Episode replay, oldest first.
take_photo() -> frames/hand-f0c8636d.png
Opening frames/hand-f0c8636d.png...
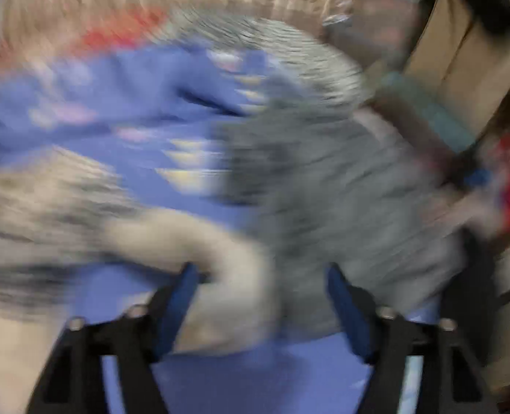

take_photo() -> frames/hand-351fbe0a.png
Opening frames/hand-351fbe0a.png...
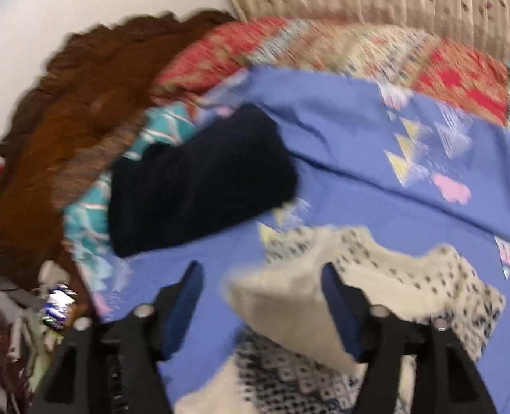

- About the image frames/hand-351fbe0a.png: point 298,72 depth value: 48.6 centimeters
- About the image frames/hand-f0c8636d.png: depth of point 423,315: 19.5 centimeters
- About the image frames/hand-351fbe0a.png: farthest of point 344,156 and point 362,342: point 344,156
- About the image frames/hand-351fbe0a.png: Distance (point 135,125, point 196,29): 69.4 centimeters
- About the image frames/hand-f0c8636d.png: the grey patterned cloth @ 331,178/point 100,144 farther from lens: point 100,144
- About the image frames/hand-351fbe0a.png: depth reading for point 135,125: 57.8 centimeters
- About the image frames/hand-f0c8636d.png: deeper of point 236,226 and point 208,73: point 208,73
